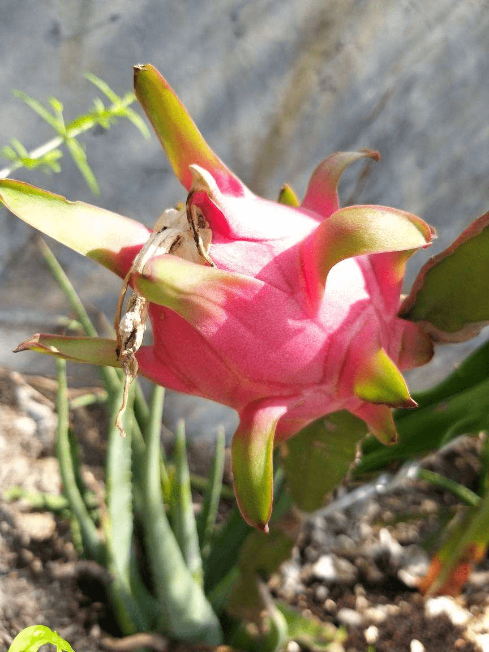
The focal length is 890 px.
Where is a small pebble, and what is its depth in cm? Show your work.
Pixel: (446, 609)
Edge pixels: (425, 601), (470, 618)
Size in the image = sqrt((470 - 425)^2 + (618 - 601)^2) = 48 px
Real size ≈ 2.7 cm
Distance = focal length * real size / size in the image = 890 * 2.7 / 48 = 50.1 cm
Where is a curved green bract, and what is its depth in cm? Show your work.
Pixel: (179, 130)
Edge pixels: (134, 67), (236, 194)
Size in the image = sqrt((236 - 134)^2 + (194 - 67)^2) = 163 px
Real size ≈ 5.8 cm
Distance = focal length * real size / size in the image = 890 * 5.8 / 163 = 31.7 cm
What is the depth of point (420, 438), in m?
0.44
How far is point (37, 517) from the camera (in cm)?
51.9
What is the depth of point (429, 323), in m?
0.34
